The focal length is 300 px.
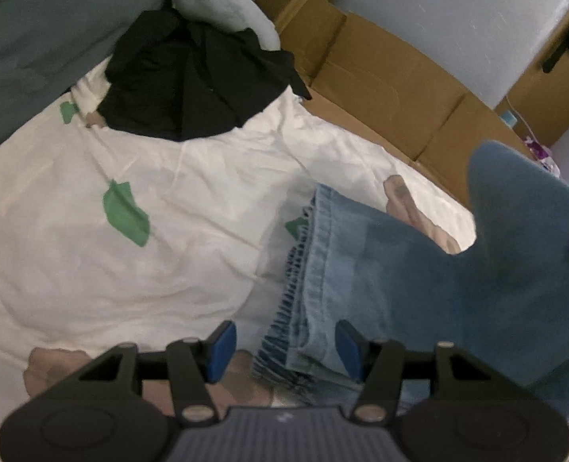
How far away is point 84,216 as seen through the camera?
0.782 ft

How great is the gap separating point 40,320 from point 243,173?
27.0 centimetres

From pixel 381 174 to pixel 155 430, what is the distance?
1.560 feet

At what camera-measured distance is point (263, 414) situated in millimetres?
55

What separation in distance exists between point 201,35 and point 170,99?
0.407 ft

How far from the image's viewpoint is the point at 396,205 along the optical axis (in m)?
0.43

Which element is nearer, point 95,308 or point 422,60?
point 95,308

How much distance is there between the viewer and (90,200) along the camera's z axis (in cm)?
24.8

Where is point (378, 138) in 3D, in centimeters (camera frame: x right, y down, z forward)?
(20.3, -20.4, 60.3)

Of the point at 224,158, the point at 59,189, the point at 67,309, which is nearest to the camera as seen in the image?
the point at 67,309

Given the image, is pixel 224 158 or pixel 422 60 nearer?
pixel 224 158

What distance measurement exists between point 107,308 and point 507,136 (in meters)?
0.70

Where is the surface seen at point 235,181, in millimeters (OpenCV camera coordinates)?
(-56, -57, 336)

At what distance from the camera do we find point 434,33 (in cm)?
45.7

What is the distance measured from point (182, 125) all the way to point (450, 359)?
34.9cm

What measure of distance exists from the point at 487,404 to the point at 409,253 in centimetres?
26.6

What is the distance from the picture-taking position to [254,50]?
367 mm

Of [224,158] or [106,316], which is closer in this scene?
[106,316]

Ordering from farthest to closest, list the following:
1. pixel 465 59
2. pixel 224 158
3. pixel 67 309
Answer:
pixel 465 59 → pixel 224 158 → pixel 67 309

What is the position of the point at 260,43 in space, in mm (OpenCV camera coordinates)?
(-38, -304, 406)

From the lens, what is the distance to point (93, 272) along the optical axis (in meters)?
0.22

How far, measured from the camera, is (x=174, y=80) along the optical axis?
13.34 inches

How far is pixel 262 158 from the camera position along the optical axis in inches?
14.59
